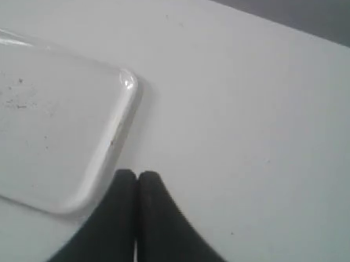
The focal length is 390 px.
> whats the distance to the white tray @ (6, 116) from the gripper fingers
Answer in a sentence.
It measures 328 mm.
